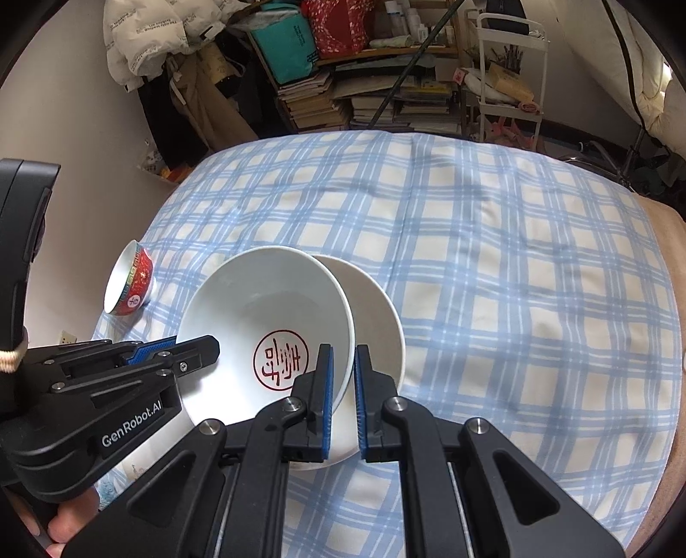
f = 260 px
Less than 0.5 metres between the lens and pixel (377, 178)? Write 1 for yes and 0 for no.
1
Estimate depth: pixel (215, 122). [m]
Somewhere near 0.833 metres.
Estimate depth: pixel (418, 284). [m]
I'd say 0.205 metres.
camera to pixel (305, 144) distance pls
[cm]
Around 36.6 centimetres.
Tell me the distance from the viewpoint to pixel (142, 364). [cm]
That's 9.2 centimetres.
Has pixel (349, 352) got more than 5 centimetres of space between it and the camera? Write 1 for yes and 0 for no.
1
